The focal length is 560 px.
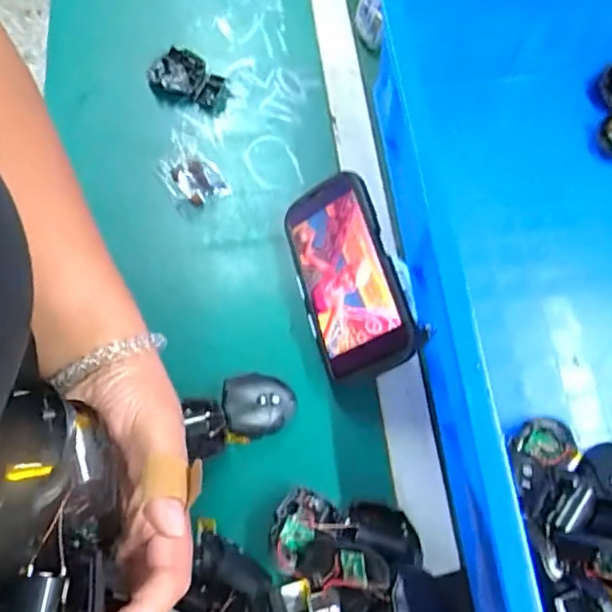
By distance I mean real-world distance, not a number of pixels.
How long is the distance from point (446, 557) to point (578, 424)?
151 millimetres

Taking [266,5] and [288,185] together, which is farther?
[266,5]

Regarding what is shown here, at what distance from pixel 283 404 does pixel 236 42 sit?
414 mm

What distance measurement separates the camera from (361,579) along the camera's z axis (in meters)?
0.399

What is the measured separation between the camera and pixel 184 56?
59.6cm

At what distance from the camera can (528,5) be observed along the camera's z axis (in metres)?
0.517

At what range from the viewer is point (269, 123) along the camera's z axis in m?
0.577

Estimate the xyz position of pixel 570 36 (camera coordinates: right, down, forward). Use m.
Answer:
(0.259, -0.265, 0.547)

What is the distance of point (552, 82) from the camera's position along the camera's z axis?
58.7cm

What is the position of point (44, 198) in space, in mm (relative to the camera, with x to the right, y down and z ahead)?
(-125, -51, 267)

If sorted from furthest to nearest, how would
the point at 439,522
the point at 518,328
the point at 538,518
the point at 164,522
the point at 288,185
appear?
the point at 288,185
the point at 518,328
the point at 439,522
the point at 538,518
the point at 164,522

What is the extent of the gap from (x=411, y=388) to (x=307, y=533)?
5.77 inches

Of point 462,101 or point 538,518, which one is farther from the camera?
point 462,101

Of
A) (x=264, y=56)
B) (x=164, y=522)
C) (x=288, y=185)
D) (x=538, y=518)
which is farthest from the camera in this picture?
(x=264, y=56)

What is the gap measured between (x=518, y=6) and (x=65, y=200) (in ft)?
1.497

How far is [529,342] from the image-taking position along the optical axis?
1.591 feet

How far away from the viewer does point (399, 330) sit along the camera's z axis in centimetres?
42.6

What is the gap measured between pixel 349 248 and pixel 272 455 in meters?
0.188

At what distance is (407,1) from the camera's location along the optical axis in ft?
1.633

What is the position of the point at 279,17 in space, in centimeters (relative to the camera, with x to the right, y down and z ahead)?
(-3.0, -32.7, 63.3)

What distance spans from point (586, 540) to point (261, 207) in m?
0.381

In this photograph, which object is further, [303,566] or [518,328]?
[518,328]

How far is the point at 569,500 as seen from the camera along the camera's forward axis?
15.42 inches
